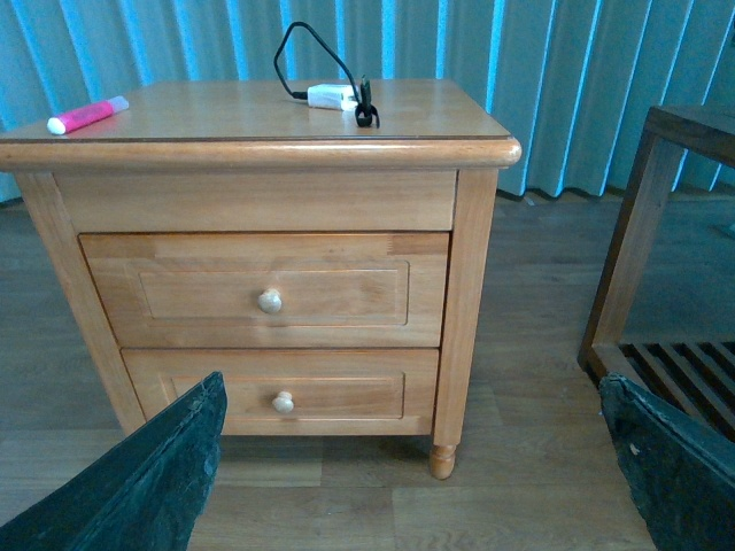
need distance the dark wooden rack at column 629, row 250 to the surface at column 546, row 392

approximately 28 centimetres

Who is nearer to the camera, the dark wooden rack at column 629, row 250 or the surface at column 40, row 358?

the dark wooden rack at column 629, row 250

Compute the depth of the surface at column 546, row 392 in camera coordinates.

approximately 82 centimetres

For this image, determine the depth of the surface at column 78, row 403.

approximately 80 centimetres

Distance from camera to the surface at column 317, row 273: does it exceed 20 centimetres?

yep

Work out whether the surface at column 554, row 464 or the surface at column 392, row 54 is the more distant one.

the surface at column 392, row 54

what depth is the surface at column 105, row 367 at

approximately 54 centimetres

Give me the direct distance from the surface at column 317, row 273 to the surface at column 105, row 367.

approximately 29 centimetres

